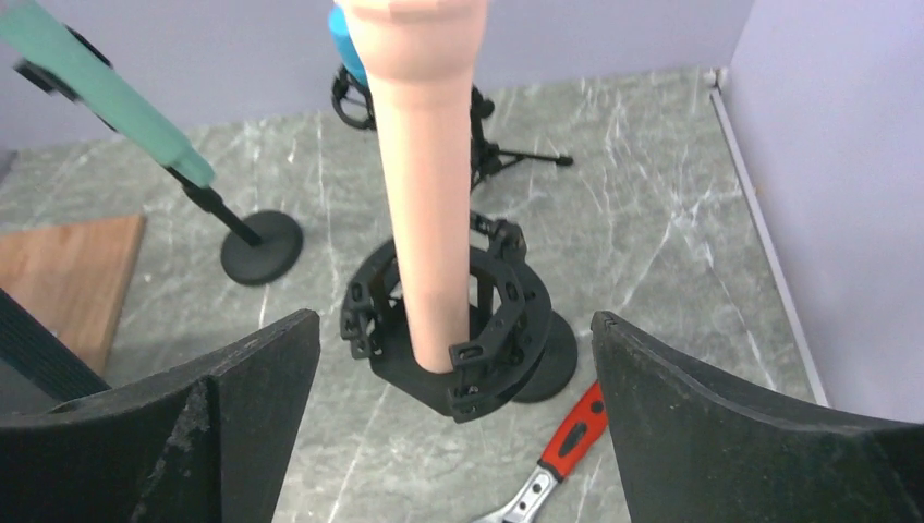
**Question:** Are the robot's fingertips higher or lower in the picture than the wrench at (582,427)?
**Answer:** higher

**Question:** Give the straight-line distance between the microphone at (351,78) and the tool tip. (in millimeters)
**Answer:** 329 millimeters

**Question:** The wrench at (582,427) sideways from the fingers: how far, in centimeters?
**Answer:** 11 centimeters to the right

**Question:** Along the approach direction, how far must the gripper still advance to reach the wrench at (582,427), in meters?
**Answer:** 0.09 meters

